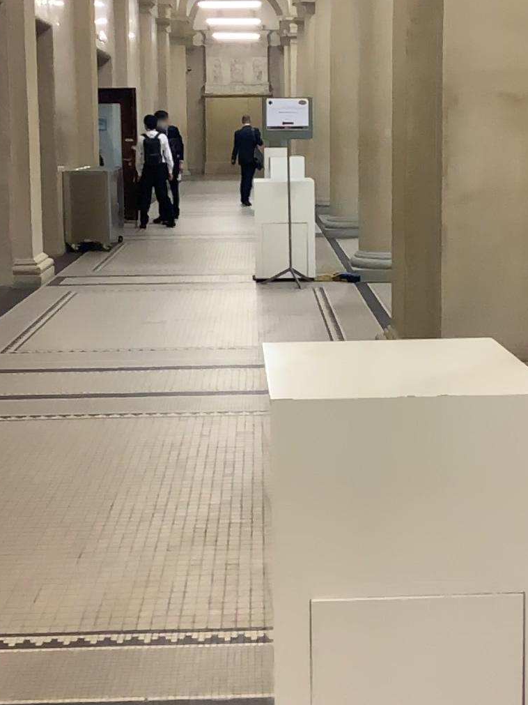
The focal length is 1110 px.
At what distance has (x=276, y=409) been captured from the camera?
233 centimetres

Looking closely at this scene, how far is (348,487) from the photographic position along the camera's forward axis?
2.30 meters

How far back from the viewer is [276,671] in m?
2.39

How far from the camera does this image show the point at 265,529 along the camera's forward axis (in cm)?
241

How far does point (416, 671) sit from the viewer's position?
7.81 feet

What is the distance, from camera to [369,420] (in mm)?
2277
